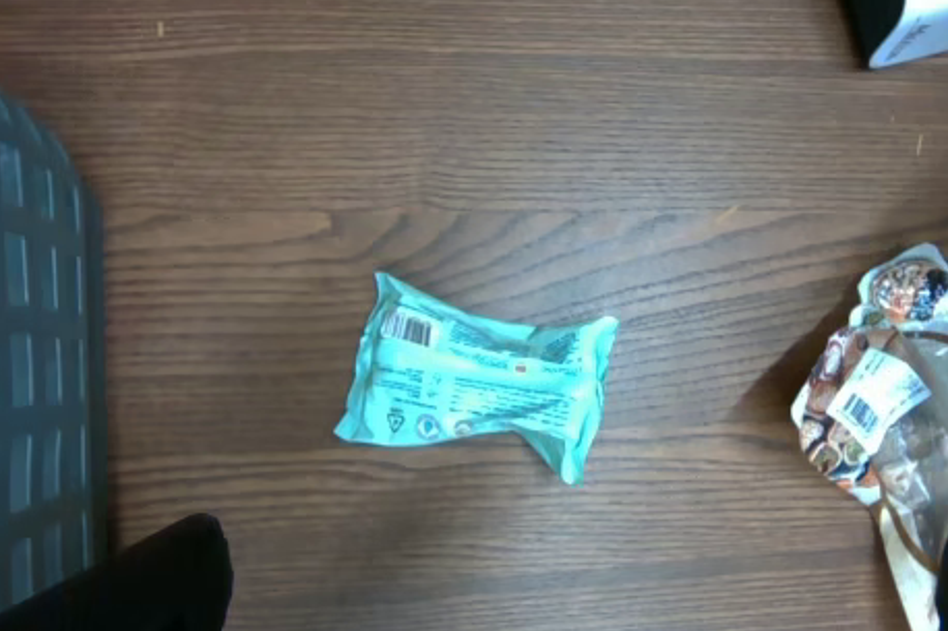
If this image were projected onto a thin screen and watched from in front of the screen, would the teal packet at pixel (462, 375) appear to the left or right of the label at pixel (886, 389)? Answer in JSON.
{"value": "left"}
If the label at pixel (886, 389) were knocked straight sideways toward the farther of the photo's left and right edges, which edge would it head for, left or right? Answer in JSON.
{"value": "left"}
